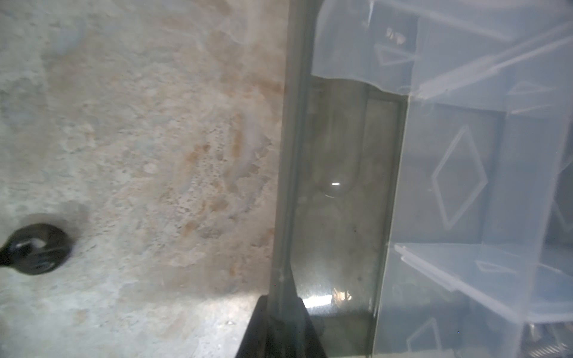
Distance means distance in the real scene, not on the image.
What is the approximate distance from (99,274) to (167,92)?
0.085 m

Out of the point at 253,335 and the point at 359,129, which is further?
the point at 359,129

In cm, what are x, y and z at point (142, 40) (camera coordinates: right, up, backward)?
(-5.7, 5.9, -8.4)

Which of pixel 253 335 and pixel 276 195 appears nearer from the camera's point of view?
pixel 253 335

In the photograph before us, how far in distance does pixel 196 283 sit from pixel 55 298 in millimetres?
63

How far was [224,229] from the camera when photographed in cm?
10.0

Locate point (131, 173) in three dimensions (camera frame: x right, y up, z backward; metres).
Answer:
(-0.066, 0.007, -0.090)

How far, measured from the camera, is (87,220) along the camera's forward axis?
90mm

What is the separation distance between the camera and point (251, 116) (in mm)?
95

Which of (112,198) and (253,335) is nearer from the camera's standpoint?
(253,335)

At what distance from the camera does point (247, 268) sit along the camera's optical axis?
10.4 cm

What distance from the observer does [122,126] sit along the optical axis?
0.087 m

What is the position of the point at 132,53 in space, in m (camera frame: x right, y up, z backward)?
(-0.061, 0.054, -0.084)

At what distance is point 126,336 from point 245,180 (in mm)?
94

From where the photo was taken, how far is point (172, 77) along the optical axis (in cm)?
8.8

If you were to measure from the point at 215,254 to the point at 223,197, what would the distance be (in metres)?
0.028

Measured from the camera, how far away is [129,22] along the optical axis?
8.3 cm

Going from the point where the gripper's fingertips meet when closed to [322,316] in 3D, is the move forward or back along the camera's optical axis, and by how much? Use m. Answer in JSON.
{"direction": "forward", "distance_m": 0.022}

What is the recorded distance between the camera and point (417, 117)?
101 mm

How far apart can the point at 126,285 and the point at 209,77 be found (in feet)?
0.329

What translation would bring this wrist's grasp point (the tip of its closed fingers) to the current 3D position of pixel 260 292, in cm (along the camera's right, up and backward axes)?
(-0.8, -0.1, -1.3)

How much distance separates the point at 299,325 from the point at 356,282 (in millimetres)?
60

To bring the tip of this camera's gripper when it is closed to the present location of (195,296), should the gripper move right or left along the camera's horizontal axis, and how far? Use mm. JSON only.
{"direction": "left", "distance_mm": 41}

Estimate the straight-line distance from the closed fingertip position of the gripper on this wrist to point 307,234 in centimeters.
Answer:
3.6

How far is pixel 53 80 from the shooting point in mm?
82
